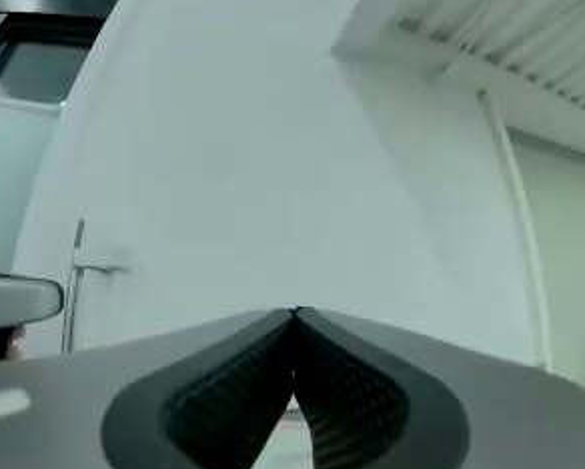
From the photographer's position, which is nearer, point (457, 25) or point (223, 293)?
point (223, 293)

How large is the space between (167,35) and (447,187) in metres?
1.59

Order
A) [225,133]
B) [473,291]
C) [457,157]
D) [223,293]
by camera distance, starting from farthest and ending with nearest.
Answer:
[457,157] → [473,291] → [225,133] → [223,293]

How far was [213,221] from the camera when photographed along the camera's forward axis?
1.08 metres

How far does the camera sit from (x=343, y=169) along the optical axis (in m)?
1.27

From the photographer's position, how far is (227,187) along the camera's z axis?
1114 millimetres

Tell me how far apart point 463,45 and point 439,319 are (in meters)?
1.66

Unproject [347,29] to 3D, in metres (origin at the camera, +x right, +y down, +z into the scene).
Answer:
(0.278, -1.010, 1.265)

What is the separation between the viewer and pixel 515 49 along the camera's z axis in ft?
4.91

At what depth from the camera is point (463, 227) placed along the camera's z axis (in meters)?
1.39

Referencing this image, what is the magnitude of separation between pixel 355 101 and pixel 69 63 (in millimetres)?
1707

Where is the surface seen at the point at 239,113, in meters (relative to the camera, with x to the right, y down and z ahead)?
(-0.228, -0.502, 1.190)

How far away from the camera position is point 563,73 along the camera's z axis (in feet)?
5.35

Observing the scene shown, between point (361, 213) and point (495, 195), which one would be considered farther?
point (495, 195)

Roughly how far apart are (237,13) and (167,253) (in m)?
1.26

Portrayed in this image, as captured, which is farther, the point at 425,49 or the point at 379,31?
the point at 425,49

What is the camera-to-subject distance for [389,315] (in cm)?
118.3

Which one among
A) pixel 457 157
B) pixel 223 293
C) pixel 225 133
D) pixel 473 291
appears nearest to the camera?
pixel 223 293

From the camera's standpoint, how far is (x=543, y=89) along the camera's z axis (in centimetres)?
183.7

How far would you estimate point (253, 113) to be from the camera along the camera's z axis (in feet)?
3.96

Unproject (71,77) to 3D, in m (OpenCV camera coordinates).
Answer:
(-1.304, -0.841, 1.370)

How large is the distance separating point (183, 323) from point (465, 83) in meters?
2.06

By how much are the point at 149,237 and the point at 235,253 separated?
0.30 m
